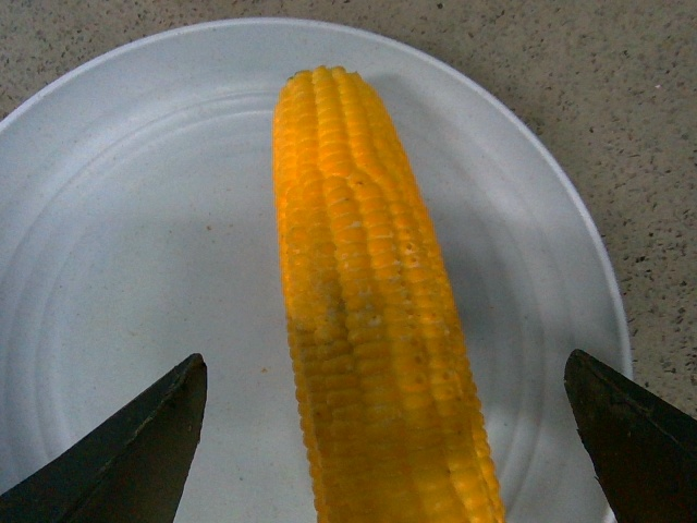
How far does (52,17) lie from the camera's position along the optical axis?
188 mm

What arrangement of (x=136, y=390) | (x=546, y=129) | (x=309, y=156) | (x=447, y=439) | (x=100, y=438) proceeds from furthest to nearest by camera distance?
(x=546, y=129), (x=136, y=390), (x=309, y=156), (x=447, y=439), (x=100, y=438)

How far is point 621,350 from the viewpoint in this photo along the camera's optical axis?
0.129 meters

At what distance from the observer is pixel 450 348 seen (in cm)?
10.8

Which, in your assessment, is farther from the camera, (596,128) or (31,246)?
(596,128)

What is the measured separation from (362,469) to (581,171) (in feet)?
0.474

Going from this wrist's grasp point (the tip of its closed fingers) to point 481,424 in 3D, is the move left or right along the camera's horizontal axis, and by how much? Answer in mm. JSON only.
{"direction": "right", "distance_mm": 26}

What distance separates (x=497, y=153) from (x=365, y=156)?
54 millimetres

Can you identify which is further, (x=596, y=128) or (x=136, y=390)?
(x=596, y=128)

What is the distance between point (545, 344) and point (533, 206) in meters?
0.046

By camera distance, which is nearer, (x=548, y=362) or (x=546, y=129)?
(x=548, y=362)

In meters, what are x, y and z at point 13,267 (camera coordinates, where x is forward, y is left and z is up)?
(0.147, 0.115, 0.000)

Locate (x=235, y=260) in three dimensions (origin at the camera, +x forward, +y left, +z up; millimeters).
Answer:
(156, 41, 2)

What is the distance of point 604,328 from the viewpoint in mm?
132

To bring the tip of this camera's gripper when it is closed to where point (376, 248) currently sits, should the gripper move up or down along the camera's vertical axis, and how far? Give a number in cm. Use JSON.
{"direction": "up", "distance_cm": 2.7}

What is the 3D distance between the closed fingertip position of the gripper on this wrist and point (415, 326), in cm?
1.3

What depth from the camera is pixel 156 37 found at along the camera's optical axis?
149 mm

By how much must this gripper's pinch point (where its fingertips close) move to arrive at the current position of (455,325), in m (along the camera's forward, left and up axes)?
(0.016, -0.021, 0.007)

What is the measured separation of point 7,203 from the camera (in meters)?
0.145

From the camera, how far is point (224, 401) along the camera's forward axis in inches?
5.71

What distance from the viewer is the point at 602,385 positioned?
0.287 ft

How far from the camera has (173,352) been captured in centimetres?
14.9

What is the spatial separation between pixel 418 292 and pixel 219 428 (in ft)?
0.276

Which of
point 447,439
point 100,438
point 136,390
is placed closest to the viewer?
point 100,438

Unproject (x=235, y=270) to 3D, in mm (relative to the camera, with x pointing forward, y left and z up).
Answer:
(155, 40, -2)

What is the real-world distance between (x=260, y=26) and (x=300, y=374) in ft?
0.392

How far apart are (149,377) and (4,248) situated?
0.066m
